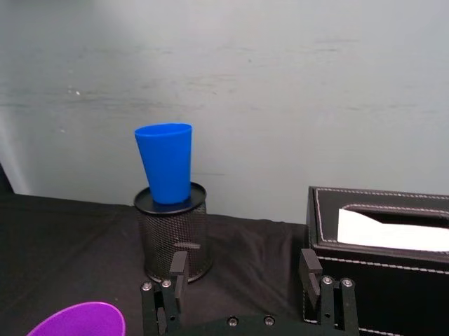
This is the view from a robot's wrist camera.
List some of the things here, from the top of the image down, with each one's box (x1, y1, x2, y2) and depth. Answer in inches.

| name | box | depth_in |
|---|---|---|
| blue plastic cup | [135, 123, 192, 204] | 10.9 |
| black mesh pen holder | [134, 183, 213, 282] | 11.4 |
| black leather tissue box | [307, 187, 449, 336] | 8.8 |
| purple cup | [27, 302, 126, 336] | 7.9 |

